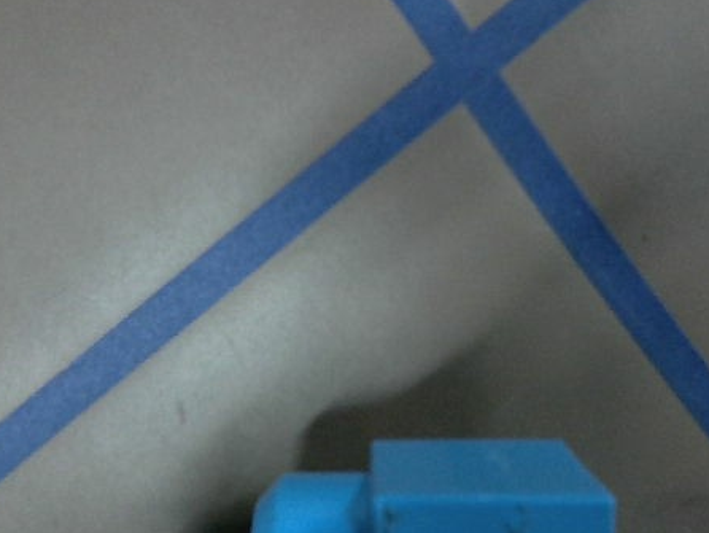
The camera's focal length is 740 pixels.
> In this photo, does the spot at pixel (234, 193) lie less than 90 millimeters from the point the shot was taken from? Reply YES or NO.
NO
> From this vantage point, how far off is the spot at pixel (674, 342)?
168 millimeters
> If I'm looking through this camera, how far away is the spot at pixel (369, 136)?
163 millimeters
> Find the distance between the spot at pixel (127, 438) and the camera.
164 millimeters
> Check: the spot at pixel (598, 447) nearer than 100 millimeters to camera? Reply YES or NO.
NO
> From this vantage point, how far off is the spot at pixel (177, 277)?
163 millimeters
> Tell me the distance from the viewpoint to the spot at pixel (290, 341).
164 millimeters
